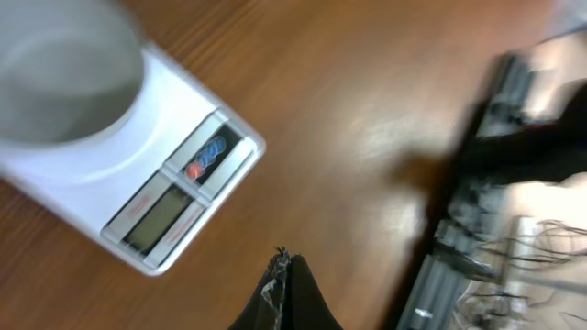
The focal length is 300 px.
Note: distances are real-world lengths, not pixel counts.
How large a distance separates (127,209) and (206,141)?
0.090 meters

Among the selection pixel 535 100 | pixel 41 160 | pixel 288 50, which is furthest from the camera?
pixel 535 100

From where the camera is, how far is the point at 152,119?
0.262 meters

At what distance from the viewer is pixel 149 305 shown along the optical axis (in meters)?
0.262

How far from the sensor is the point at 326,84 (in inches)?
14.33

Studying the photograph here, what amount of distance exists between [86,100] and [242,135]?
133 millimetres

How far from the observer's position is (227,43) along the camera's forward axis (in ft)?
1.096

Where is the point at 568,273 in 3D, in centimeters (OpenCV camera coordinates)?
(39.7, 15.6, 42.7)

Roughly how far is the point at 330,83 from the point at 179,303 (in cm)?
28.8

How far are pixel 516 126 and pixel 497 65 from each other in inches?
4.73

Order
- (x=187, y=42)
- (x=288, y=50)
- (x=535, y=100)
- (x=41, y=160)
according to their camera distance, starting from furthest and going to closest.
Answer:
(x=535, y=100) → (x=288, y=50) → (x=187, y=42) → (x=41, y=160)

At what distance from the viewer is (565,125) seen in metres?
0.266

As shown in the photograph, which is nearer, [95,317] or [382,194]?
[95,317]

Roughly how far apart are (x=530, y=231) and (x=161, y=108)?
1.652 feet

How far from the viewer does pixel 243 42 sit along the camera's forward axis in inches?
13.40

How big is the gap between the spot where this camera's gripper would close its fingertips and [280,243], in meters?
0.219

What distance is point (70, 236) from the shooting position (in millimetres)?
254

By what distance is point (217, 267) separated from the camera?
0.286 metres

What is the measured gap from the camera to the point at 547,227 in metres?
0.431

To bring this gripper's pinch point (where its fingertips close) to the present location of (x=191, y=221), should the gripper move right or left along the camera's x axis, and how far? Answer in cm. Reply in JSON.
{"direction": "left", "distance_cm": 9.3}

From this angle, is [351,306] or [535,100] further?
[535,100]

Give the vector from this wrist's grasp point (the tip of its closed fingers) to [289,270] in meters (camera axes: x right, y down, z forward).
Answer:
(0.000, -0.006, -0.016)

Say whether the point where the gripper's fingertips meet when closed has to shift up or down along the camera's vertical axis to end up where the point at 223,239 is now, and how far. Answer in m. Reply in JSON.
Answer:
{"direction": "down", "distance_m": 0.039}

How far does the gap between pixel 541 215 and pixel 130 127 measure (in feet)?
1.787

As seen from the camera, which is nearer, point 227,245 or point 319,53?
point 227,245

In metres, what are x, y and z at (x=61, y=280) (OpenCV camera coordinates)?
(-0.194, 0.096, 0.246)

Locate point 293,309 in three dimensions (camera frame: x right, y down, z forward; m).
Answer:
(0.000, 0.030, 0.062)
